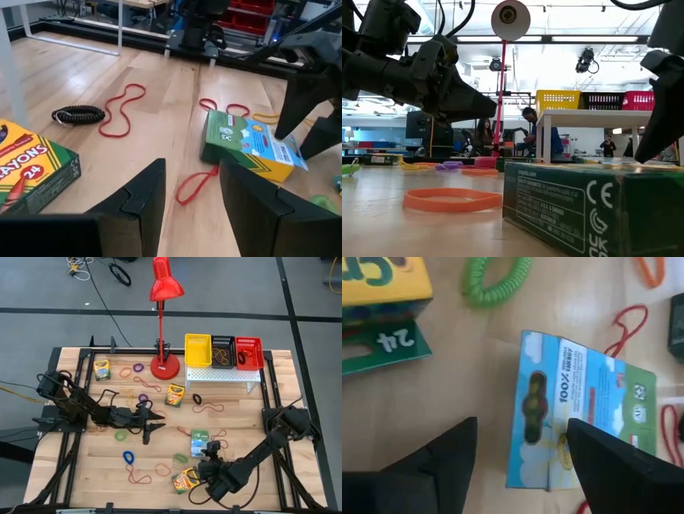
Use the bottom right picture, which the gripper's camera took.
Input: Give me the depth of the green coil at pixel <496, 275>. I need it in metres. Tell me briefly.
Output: The green coil at pixel <496, 275> sits 0.13 metres from the camera.
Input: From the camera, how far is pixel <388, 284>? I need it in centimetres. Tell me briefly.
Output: Pixel <388, 284> has a depth from the camera of 7 centimetres.
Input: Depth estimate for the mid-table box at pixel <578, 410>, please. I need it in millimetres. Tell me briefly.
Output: In camera coordinates, the mid-table box at pixel <578, 410> has a depth of 117 millimetres.
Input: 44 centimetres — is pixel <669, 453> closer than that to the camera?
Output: yes
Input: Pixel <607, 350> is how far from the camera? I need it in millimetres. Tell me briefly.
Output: Along the camera's viewing axis, pixel <607, 350> is 188 millimetres out.
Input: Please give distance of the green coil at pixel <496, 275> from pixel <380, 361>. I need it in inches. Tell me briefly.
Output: The green coil at pixel <496, 275> and pixel <380, 361> sit about 3 inches from each other.
